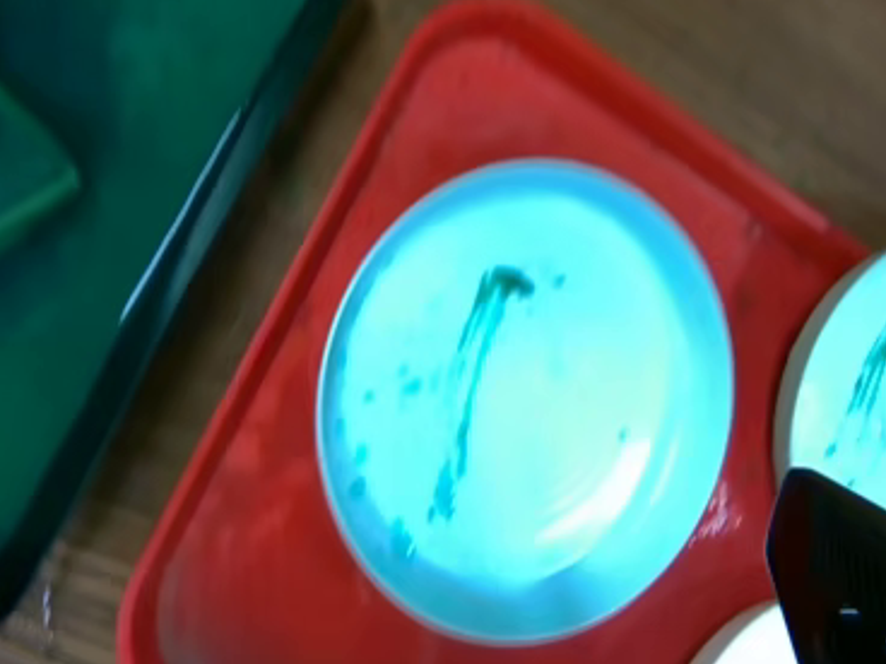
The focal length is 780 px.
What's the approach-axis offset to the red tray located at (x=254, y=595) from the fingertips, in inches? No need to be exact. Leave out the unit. 5
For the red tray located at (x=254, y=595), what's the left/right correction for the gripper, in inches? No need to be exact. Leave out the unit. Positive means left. +2
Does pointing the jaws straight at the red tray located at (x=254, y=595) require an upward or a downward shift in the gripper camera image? down
